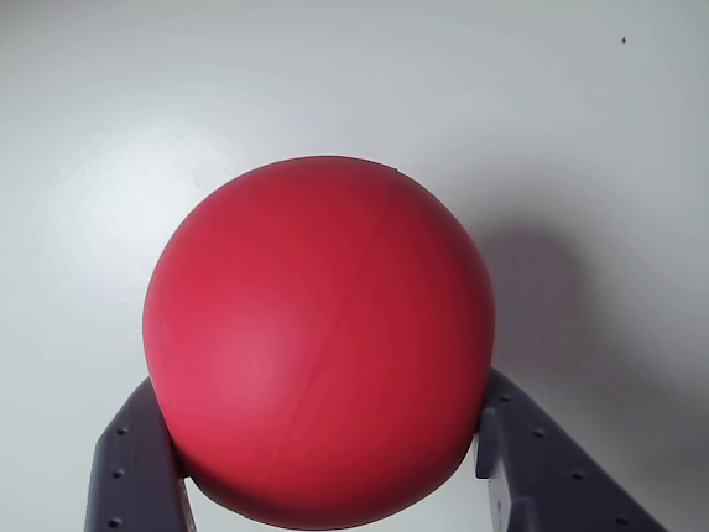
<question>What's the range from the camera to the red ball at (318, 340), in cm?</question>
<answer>9.6 centimetres</answer>
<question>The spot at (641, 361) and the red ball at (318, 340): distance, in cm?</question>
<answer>14.1 centimetres</answer>
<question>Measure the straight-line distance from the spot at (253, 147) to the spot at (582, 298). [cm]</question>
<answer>11.2 centimetres</answer>
